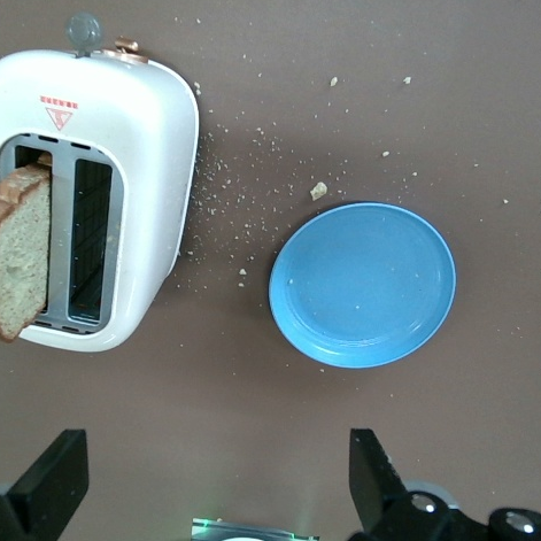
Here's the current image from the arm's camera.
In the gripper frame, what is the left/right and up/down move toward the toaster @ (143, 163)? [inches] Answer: You'd move 2.4 inches to the left and 4.8 inches up.
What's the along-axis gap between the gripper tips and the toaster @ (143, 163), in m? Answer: 0.145 metres ahead.
